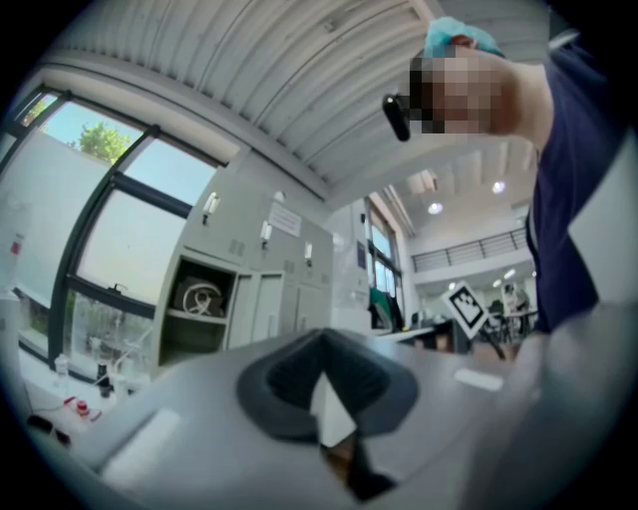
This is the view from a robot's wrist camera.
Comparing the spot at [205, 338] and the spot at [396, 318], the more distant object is the spot at [396, 318].
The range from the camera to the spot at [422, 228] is 211.3 in.
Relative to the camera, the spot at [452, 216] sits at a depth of 178.0 in.
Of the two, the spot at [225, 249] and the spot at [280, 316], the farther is the spot at [225, 249].
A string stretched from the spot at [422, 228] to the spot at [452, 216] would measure 50.0 in.
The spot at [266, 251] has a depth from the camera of 28.1 in.
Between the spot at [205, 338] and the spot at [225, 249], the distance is 24.3 in.
